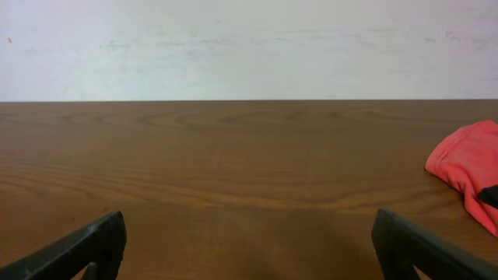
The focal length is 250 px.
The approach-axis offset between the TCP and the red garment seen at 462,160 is 23.2 centimeters.
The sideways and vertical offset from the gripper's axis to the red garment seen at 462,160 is 29.6 centimeters right and 9.9 centimeters down.
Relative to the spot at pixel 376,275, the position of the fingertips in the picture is higher.
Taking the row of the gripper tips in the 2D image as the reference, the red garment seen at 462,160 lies above it.
